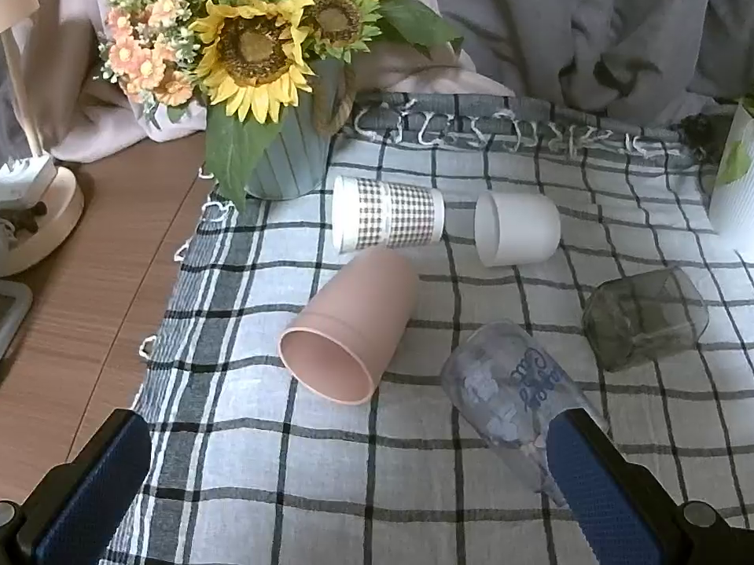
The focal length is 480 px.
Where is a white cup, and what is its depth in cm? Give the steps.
Location: (516, 230)
Endpoints: (517, 192), (517, 265)
Apparent size = 265 - 192 = 73 px
Physical size ~ 6.2 cm
Distance from the camera = focal length * physical size / apparent size = 480 * 6.2 / 73 = 40.8 cm
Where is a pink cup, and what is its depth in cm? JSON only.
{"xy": [351, 324], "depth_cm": 30.5}
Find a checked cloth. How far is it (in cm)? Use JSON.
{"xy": [354, 529], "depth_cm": 27.8}
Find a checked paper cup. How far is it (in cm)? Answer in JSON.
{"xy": [386, 214], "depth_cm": 40.5}
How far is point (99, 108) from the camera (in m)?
0.613
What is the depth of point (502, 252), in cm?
39.0
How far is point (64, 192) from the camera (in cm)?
49.9
